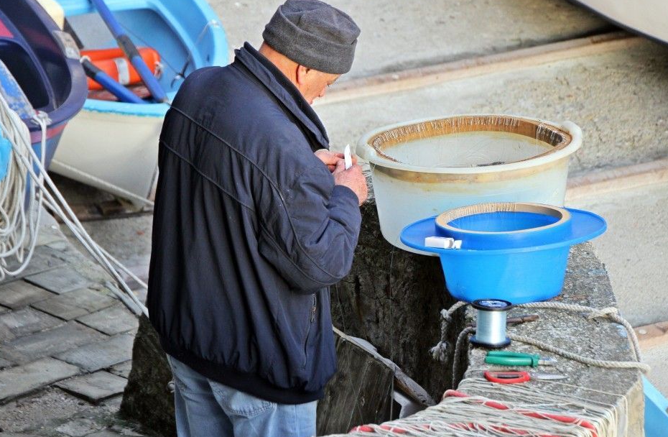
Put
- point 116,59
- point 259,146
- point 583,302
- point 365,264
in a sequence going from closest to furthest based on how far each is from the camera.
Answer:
point 259,146 < point 583,302 < point 365,264 < point 116,59

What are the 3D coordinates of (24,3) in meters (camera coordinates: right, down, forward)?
(-2.21, -1.53, 12.65)

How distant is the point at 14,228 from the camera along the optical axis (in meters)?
9.63

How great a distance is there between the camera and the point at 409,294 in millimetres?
7135

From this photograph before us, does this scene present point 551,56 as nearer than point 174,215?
No

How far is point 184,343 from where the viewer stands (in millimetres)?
5188

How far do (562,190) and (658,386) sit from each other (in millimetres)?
5690

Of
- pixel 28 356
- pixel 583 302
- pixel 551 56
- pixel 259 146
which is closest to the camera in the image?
pixel 259 146

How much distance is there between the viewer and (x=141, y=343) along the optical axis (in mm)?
7970

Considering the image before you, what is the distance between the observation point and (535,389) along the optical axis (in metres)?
4.69

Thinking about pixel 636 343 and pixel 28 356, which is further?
pixel 28 356

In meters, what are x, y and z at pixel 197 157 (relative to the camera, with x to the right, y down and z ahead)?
(-0.38, -0.17, 4.93)

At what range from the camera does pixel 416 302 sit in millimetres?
7127

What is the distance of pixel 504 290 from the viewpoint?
5.45 meters

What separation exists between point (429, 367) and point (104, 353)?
3040 mm

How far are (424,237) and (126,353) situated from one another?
164 inches

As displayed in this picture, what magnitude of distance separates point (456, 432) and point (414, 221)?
6.87 ft

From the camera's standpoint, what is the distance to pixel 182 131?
5018 millimetres

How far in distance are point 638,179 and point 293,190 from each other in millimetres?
10141

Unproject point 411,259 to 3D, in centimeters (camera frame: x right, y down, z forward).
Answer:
(30, 16, 694)

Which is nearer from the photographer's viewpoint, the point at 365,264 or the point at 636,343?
the point at 636,343

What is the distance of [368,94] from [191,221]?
11327mm

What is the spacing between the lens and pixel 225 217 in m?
4.90
